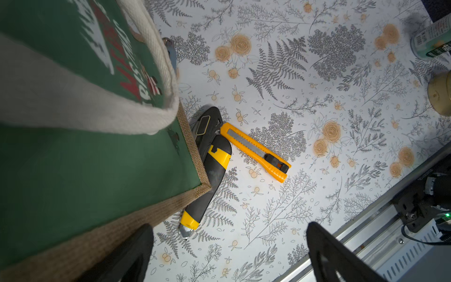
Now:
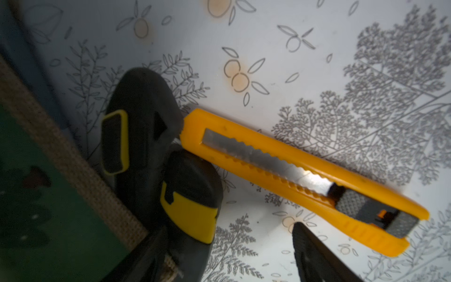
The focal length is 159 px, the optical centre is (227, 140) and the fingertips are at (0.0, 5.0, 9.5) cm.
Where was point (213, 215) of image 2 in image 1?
[229, 157]
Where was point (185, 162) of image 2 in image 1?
[221, 138]
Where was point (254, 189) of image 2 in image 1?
[240, 156]
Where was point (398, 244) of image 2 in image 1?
[284, 175]
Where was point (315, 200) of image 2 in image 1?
[260, 158]
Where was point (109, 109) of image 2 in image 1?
[205, 114]
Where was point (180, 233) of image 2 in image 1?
[213, 162]
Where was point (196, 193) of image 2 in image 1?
[224, 148]
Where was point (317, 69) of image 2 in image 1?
[261, 120]
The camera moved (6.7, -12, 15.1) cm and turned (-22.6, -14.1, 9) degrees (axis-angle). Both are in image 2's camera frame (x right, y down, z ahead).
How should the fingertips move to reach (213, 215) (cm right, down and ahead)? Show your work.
Match in image 1: (229, 157)
Lens distortion: small
Without the rotation = (229, 157) rotated by (22.6, 14.1, -9) degrees = (268, 88)
Shift in y = 88 - 215 = -127 px
Pixels from centre = 88 - 140 = -52 px
Depth = (focal length * move down - pixels from centre * move ahead) / shift = (159 * (-12) - (-52) * 15.1) / (-127) = (-1908 - (-785.2)) / (-127) = -1122.8 / (-127) = 8.8 cm
Right of the camera ≈ -0.8 cm
Down from the camera ≈ 3.9 cm
From the fingertips = (right, down, depth) - fingertips = (-0.8, 3.9, 8.8) - (0.0, 5.0, 9.5) = (-0.8, -1.1, -0.7) cm
Is that point where the fingertips would close? maybe
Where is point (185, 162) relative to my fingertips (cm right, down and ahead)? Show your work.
Match in image 1: (221, 138)
Lens distortion: small
Without the rotation = (221, 138) rotated by (22.6, 14.1, -9) degrees = (257, 68)
Shift in y = 68 - 162 = -94 px
Pixels from centre = 68 - 140 = -72 px
Depth = (focal length * move down - pixels from centre * move ahead) / shift = (159 * (-12) - (-72) * 15.1) / (-94) = (-1908 - (-1087.2)) / (-94) = -820.8 / (-94) = 8.7 cm
Right of the camera = (x - centre x) * depth / focal length = (185 - 227) * 8.7 / 159 = -2.3 cm
Down from the camera = (y - centre y) * depth / focal length = (162 - 140) * 8.7 / 159 = 1.2 cm
From the fingertips = (right, down, depth) - fingertips = (-2.3, 1.2, 8.7) - (0.0, 5.0, 9.5) = (-2.3, -3.8, -0.8) cm
Is that point where the fingertips would close? no
